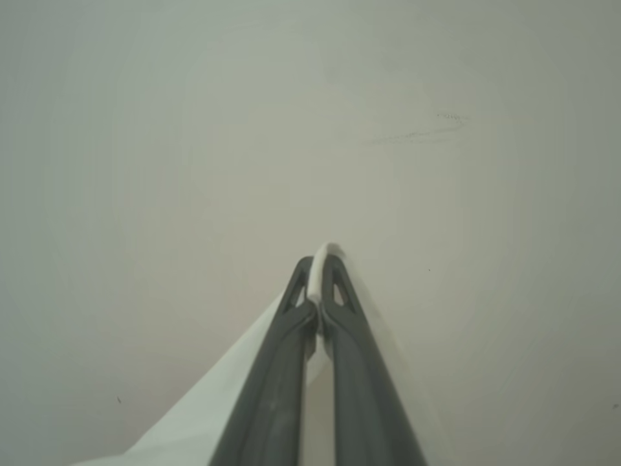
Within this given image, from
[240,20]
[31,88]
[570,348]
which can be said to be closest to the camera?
[570,348]

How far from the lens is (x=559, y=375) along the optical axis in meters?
0.349

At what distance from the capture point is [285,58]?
401 mm

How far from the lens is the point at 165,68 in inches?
17.20

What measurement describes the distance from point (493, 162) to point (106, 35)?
0.515 m

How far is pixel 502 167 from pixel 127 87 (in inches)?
19.10

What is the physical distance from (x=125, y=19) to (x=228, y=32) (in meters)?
0.142

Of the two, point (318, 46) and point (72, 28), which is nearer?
point (318, 46)

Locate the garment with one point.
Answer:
[209, 414]

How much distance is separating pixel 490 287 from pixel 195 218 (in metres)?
0.391

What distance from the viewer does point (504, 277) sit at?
362 mm

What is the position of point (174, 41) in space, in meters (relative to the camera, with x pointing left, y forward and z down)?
(0.170, 0.429, -0.242)

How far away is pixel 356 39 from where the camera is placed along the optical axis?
383 millimetres

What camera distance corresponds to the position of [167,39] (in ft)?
1.409

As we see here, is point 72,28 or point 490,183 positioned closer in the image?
point 490,183

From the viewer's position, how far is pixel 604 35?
0.328 meters

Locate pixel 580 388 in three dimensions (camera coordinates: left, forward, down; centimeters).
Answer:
(-32.9, 34.5, 18.8)

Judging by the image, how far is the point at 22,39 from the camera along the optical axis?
0.458m
